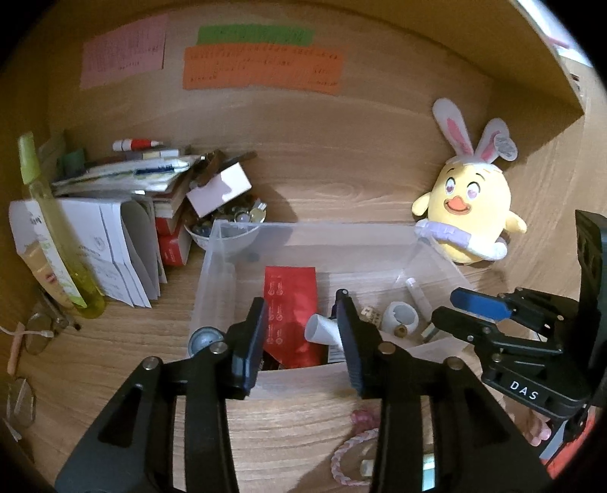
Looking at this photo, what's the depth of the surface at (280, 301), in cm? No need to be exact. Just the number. 22
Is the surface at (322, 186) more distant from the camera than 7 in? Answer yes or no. yes
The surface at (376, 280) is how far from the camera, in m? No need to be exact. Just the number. 0.30
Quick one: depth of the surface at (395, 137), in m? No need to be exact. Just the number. 0.32
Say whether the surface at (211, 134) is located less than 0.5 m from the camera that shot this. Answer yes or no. yes
